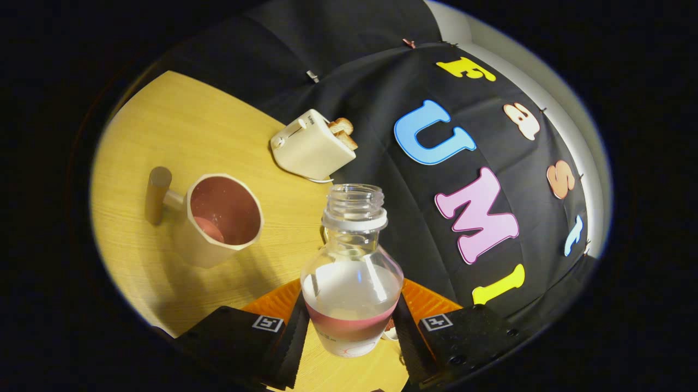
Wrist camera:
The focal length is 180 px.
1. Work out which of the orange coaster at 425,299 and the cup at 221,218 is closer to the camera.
It's the orange coaster.
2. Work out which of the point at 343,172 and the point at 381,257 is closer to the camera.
It's the point at 381,257.
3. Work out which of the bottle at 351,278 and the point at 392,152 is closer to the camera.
It's the bottle at 351,278.
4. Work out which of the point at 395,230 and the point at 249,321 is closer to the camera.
It's the point at 249,321.
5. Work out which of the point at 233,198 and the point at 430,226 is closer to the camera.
It's the point at 233,198.
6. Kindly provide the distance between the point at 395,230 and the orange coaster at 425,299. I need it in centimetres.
Straight line: 60.3 centimetres.
